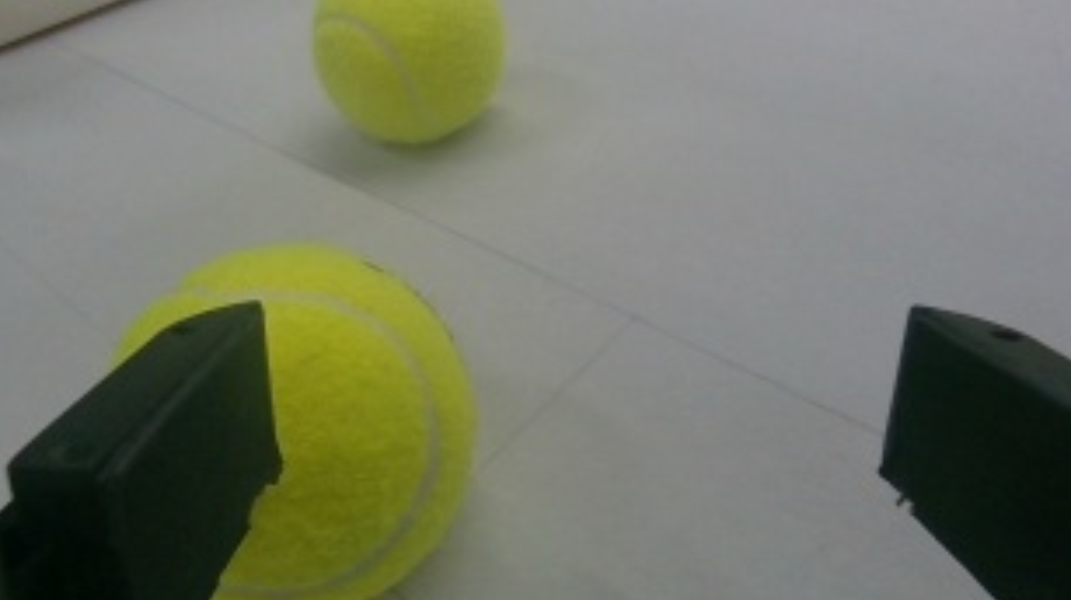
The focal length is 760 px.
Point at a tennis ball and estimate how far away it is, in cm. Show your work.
Position in the image: (371, 392)
Edge pixels: (252, 253), (379, 593)
Size in the image = sqrt((379 - 252)^2 + (593 - 253)^2) = 363 px
Physical size: about 6.3 cm
Distance = focal length * physical size / size in the image = 760 * 6.3 / 363 = 13.2 cm
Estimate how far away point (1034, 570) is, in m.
0.075
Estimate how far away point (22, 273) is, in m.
0.241
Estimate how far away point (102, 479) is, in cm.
6.1
